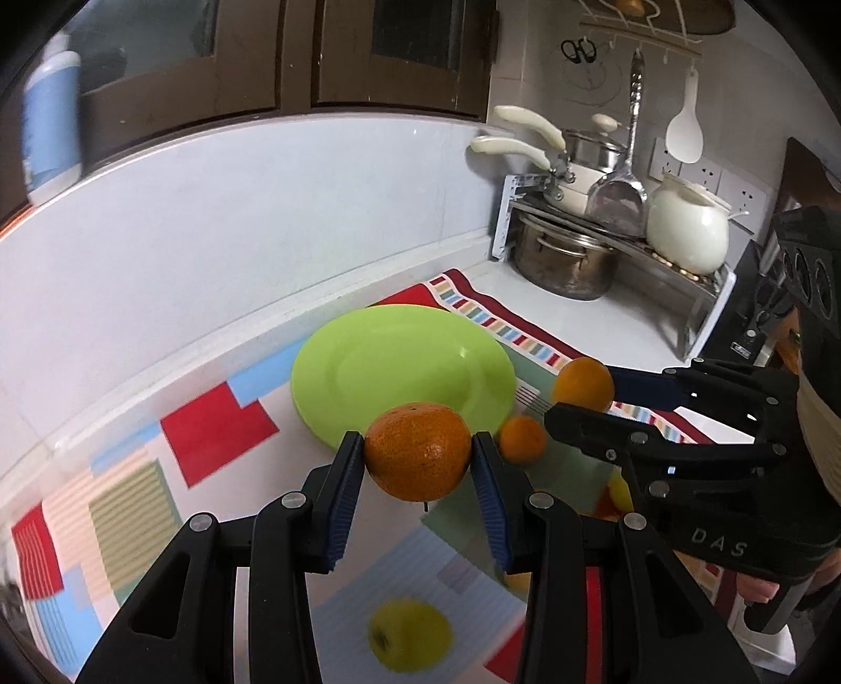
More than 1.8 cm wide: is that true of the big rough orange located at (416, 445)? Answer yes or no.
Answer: Yes
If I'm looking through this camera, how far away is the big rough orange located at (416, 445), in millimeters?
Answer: 105 mm from the camera.
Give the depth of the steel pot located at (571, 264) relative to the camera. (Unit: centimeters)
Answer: Roughly 45.6 cm.
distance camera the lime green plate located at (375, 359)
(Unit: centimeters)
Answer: I'd say 34.4 cm.
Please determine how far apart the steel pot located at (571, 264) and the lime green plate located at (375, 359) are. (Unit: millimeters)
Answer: Best guess: 344 mm.
